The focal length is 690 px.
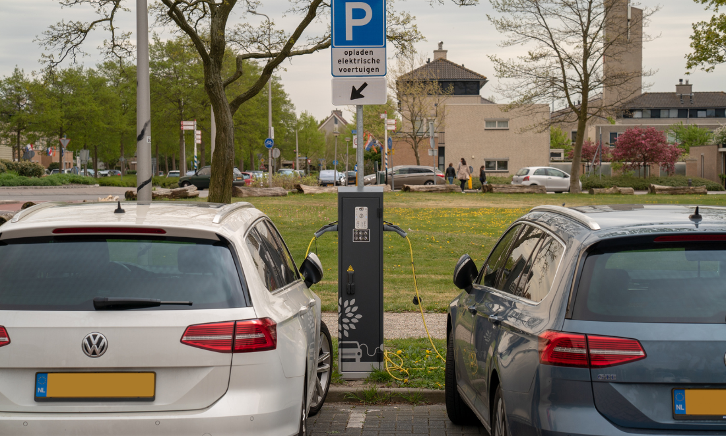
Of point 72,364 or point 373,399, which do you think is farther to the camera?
point 373,399

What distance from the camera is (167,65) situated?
5253 centimetres

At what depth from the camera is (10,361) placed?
9.84ft

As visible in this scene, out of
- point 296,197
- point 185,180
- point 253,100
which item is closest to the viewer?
point 296,197

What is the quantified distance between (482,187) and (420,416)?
35.2 m

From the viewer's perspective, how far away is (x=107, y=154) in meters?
74.4

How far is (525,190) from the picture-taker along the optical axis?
38.5 meters

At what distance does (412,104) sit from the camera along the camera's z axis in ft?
200

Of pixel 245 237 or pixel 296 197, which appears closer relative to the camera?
pixel 245 237

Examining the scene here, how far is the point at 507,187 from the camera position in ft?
127

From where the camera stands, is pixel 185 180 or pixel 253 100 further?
pixel 253 100

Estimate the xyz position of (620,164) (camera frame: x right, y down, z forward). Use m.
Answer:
(19.54, -4.03, 52.59)

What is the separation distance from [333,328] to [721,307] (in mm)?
5486

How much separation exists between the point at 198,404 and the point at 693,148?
207 feet

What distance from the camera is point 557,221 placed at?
3.79m

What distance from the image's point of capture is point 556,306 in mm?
3049

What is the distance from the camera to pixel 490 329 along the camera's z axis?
388cm

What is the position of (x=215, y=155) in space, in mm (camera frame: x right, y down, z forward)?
(-3496, -1478, 16438)

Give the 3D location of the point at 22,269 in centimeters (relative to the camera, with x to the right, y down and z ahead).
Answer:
(-159, 24, 324)

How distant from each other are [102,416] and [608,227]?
94.9 inches

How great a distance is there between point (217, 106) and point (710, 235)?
14.5 m

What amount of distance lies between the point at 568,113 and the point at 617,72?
359cm

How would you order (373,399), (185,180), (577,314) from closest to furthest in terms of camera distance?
1. (577,314)
2. (373,399)
3. (185,180)
